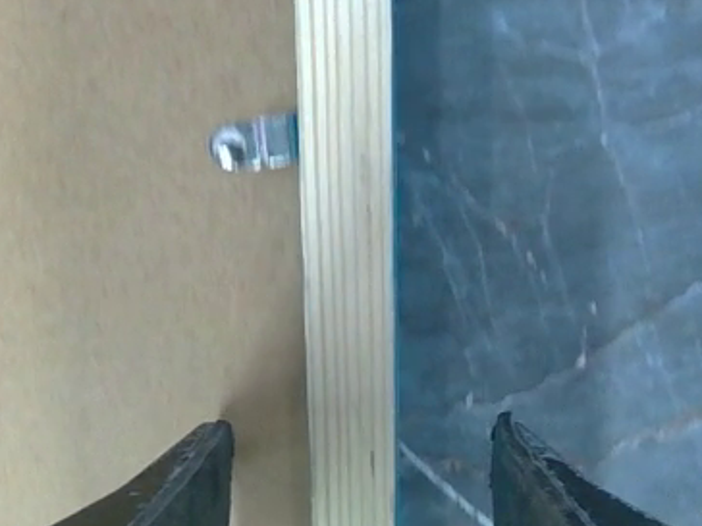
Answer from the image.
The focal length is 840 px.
The spot at pixel (691, 415) is how far from the camera? Give it in cm. A rough figure will do. Spell it out. Answer: Fifteen centimetres
From where this photo was taken, how far away is the spot at pixel (492, 278)? Give it in cm. A rough figure will do. Spell it out. Answer: Fifteen centimetres
How far away does the spot at pixel (108, 103) sit from the point where this was shot? Give it in cm. A rough figure will do. Spell it out. Answer: Fifteen centimetres
